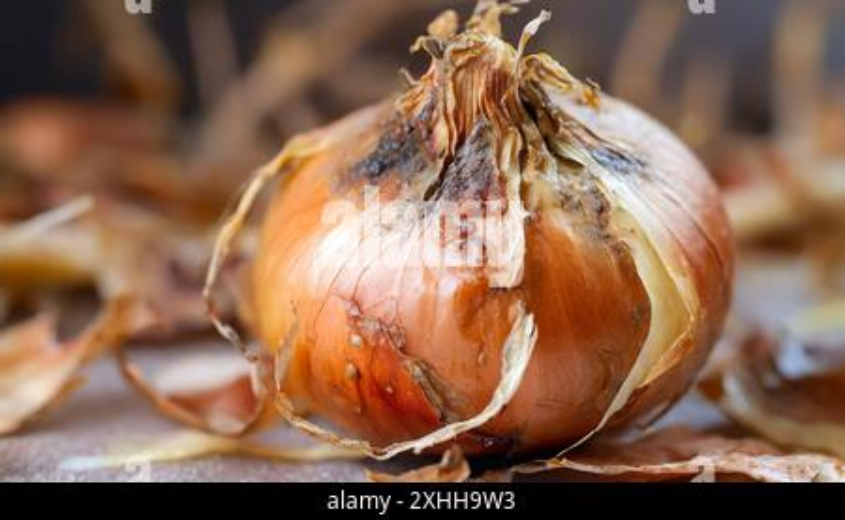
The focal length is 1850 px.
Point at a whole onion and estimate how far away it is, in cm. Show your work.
Location: (487, 258)
Edges: (209, 280), (727, 231)
Size in pixels = √((727 − 209)² + (280 − 231)²) = 520 px
Real size ≈ 8.4 cm
Distance from the camera = focal length × real size / size in pixels = 1850 × 8.4 / 520 = 29.9 cm
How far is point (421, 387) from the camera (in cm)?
29.4
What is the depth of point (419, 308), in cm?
29.1
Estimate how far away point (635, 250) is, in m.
0.296
